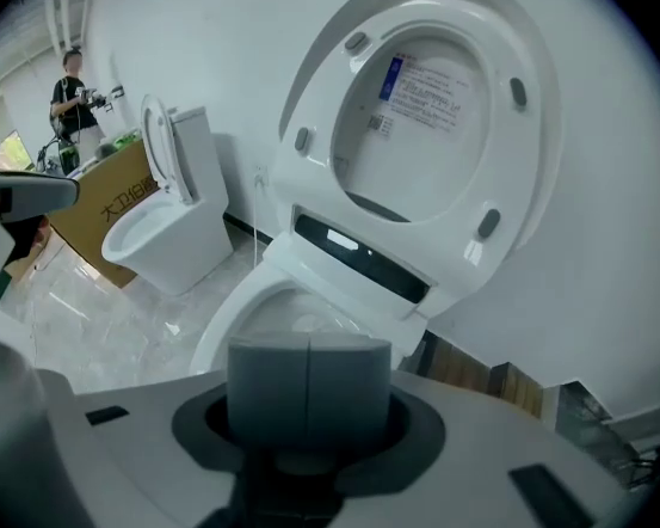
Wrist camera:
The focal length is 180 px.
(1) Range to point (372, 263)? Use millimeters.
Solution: 334 millimeters
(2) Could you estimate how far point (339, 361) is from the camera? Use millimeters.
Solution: 67 millimeters
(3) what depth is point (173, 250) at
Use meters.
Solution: 0.580 meters
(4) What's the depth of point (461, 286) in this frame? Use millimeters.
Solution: 241 millimeters
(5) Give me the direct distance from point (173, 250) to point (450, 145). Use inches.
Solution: 35.5 inches
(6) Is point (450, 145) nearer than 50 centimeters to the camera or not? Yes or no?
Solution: yes
